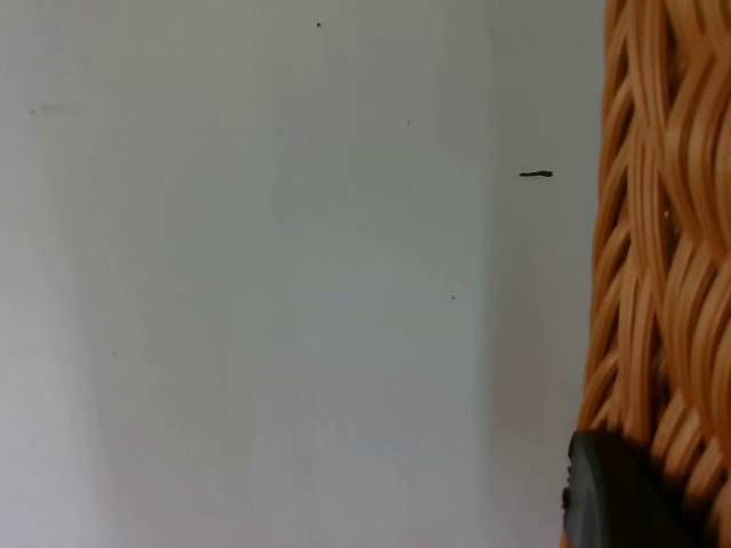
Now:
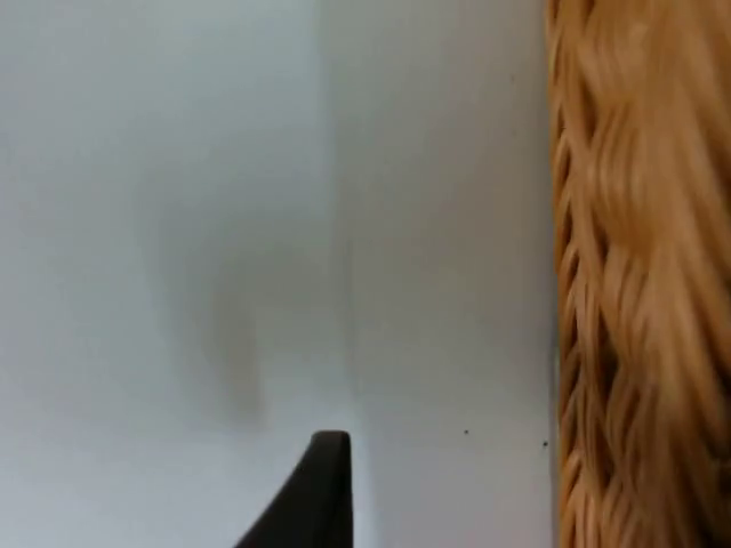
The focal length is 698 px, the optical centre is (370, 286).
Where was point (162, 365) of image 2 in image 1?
out of view
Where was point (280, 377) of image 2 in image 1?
out of view
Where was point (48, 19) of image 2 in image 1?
out of view
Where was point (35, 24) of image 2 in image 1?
out of view
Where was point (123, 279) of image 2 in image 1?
out of view
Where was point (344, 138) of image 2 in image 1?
out of view
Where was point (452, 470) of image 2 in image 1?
[253, 24]
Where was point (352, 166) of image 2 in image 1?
out of view
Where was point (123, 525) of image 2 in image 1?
out of view
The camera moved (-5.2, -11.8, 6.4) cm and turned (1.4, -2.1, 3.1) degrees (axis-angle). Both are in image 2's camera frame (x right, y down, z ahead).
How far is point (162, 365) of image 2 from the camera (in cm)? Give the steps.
In image 1: out of view, so can't triangulate
Depth by eye ≈ 13.5 cm
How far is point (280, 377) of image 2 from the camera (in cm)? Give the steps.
In image 1: out of view, so can't triangulate
Depth by eye ≈ 14.3 cm
